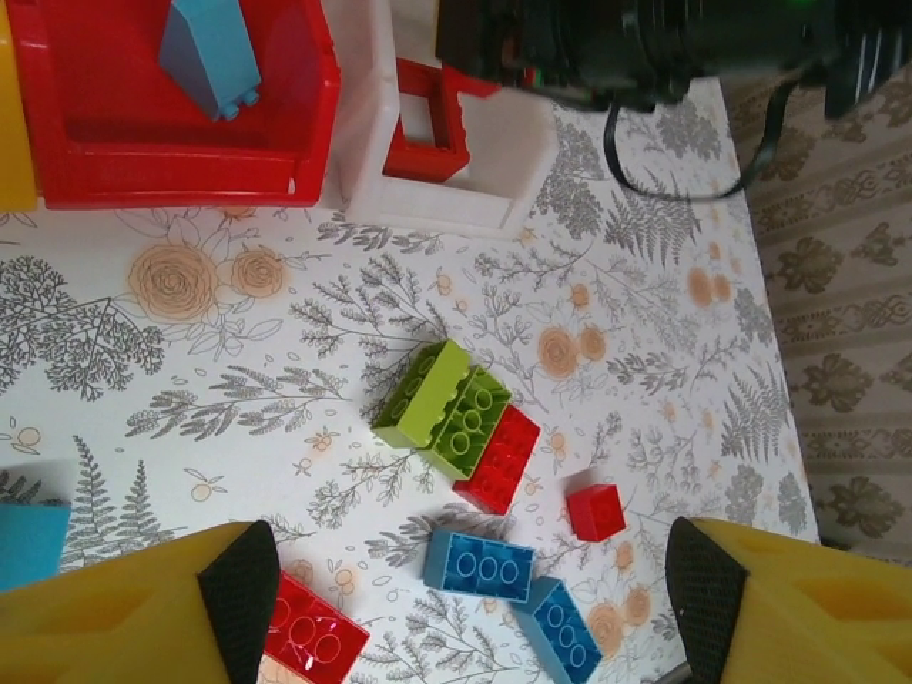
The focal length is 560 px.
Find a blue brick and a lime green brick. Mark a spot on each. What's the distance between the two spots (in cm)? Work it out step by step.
Blue brick: pixel (466, 563), depth ≈ 32.0 cm
Lime green brick: pixel (416, 406), depth ≈ 30.4 cm
Gap in the image plane ≈ 9.6 cm
Depth gap = 32.0 − 30.4 = 1.6 cm
Straight-line distance = √(gap in the image plane² + depth gap²) = √(9.6² + 1.6²) = 9.7 cm
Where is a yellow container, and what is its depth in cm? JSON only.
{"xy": [17, 171], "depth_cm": 21.0}
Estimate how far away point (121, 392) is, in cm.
25.3
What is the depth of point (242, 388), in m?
0.28
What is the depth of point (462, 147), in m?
0.35
